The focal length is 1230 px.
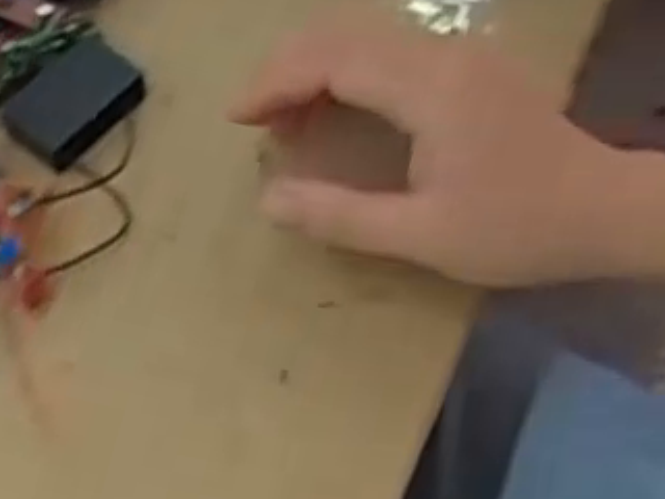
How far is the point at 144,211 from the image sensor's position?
0.43 meters

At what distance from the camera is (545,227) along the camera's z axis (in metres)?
0.40

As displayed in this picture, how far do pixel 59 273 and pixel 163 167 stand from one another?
0.06m

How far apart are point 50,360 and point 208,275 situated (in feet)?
0.20

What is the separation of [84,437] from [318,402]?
0.08 metres

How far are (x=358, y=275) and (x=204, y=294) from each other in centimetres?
5.3

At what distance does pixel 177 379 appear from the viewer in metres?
0.42

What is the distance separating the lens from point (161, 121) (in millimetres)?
455

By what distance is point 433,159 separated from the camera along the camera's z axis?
0.38m

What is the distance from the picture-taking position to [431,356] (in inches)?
16.64

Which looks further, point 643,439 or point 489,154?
point 643,439

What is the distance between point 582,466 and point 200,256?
260 millimetres

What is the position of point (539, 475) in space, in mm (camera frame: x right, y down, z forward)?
(97, 106, 607)

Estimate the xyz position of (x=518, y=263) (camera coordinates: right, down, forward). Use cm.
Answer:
(5.9, 0.4, 40.1)

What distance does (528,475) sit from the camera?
23.96 inches

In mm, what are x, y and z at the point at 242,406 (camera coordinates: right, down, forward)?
(-31, 52, 418)

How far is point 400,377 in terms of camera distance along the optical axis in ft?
1.38

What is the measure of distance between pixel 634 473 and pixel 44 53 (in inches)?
13.23

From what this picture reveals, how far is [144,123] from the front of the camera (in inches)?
17.96
